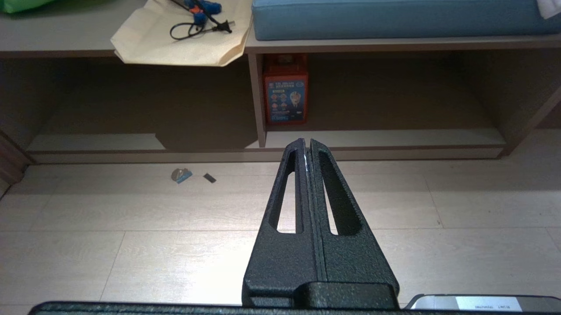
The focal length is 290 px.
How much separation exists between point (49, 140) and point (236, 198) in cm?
68.3

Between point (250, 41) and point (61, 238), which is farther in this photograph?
point (61, 238)

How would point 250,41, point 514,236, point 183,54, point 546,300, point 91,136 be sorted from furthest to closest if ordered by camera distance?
point 91,136 → point 514,236 → point 250,41 → point 183,54 → point 546,300

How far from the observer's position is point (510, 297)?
47.5cm

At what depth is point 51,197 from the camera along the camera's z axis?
2.960 ft

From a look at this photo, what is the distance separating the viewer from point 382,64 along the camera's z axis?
3.860ft

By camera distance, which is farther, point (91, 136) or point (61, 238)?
point (91, 136)

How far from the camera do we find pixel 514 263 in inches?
29.45

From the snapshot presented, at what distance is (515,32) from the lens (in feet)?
2.130

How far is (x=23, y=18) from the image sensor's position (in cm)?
76.2

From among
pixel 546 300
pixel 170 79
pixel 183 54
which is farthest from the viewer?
pixel 170 79

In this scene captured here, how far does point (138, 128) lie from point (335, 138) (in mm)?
676

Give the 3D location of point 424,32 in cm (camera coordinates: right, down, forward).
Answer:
(32.7, -29.7, 65.0)

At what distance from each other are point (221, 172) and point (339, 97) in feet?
1.678

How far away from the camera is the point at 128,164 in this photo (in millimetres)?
974

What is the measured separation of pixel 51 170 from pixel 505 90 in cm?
153.5

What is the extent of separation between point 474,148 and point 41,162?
146.1 cm

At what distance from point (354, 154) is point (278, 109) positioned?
29.2 centimetres

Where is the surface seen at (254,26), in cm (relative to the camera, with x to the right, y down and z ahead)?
(-6.2, -30.7, 64.4)

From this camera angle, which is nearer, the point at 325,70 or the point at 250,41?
the point at 250,41

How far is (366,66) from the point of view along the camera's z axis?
117.1 centimetres

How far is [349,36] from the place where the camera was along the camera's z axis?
2.154 ft

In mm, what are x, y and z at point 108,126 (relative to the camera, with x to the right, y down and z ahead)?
(-610, -122, 990)
